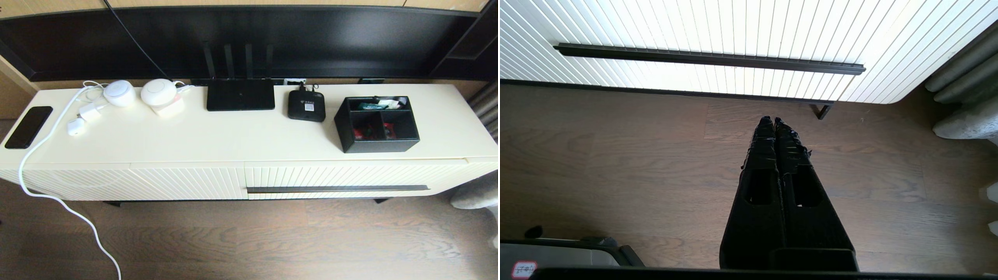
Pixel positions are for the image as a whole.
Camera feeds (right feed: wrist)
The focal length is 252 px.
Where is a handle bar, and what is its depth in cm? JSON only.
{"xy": [710, 59], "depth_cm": 49.1}
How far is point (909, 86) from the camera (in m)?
0.55
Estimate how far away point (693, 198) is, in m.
0.66
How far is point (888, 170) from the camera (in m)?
0.69
